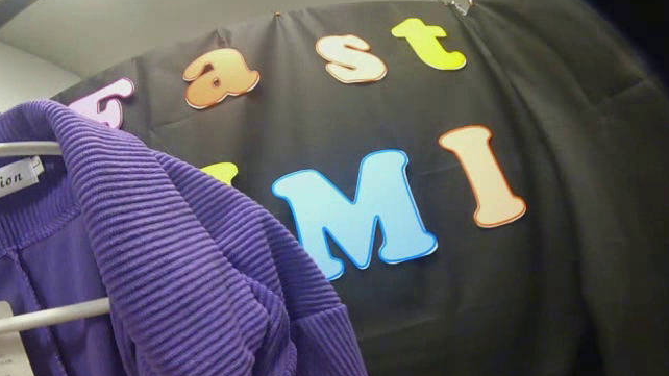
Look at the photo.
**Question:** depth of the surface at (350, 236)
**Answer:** 75.3 cm

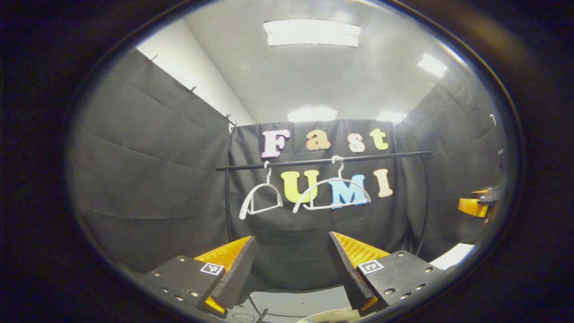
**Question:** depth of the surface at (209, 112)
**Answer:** 120.7 cm

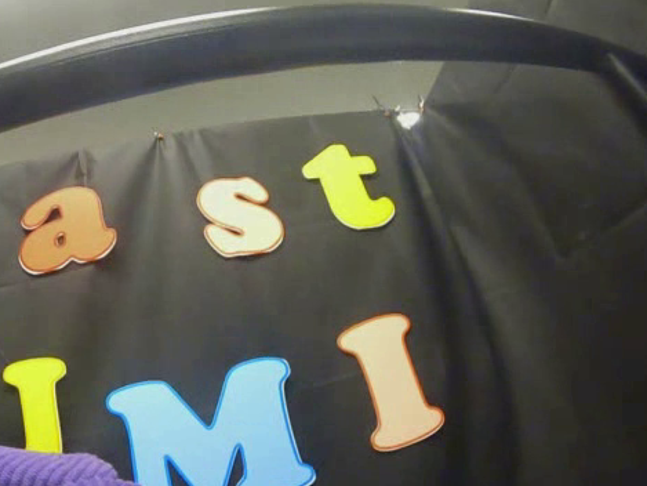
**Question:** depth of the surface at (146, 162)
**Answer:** 105.2 cm

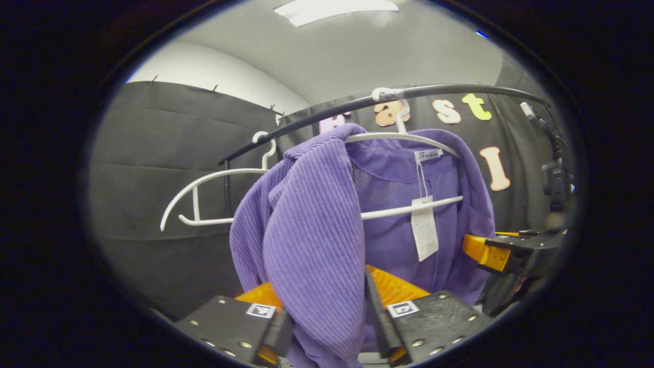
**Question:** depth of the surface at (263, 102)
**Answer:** 167.8 cm

